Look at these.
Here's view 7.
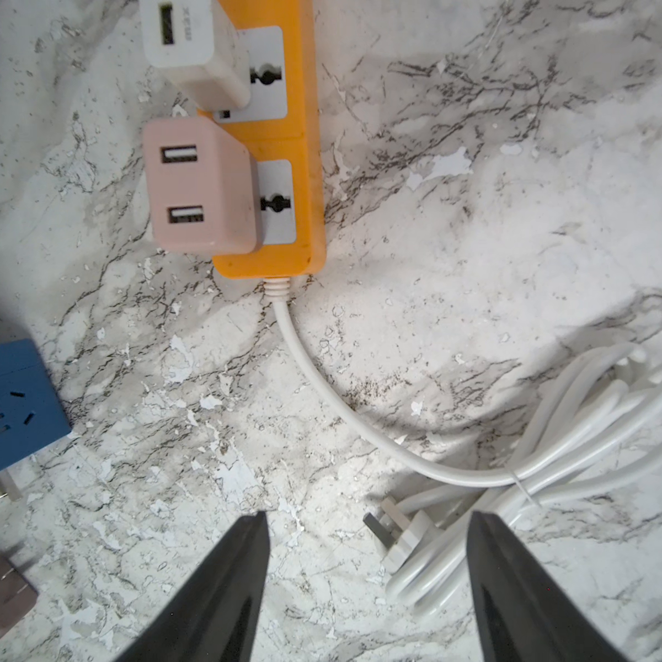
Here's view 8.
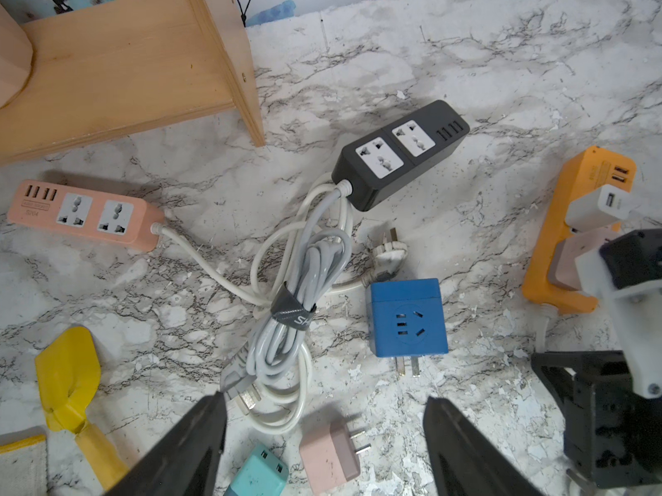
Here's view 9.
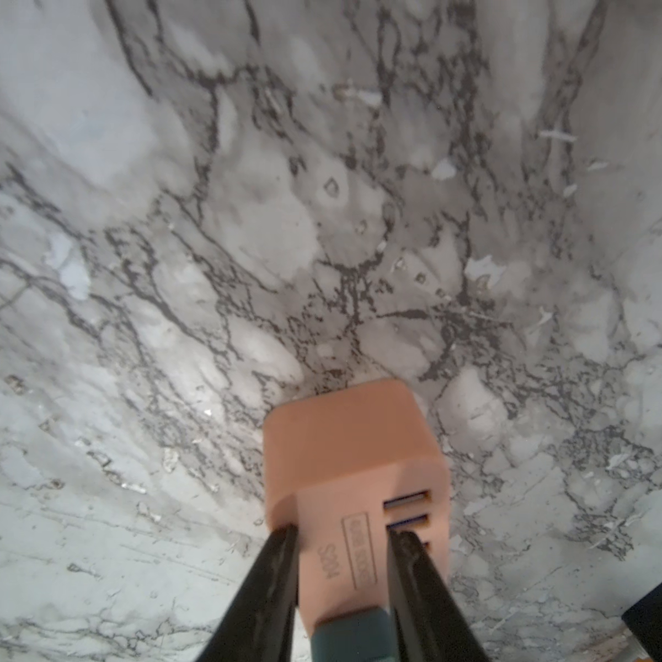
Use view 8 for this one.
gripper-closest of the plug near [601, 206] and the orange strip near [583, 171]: the plug
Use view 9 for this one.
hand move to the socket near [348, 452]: right 0.002 m, up 0.020 m and forward 0.011 m
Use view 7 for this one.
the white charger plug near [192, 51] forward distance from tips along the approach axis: 0.090 m
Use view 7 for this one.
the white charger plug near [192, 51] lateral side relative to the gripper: left
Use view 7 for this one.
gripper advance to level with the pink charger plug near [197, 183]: 0.069 m
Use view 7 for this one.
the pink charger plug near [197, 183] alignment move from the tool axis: left 0.055 m and up 0.073 m
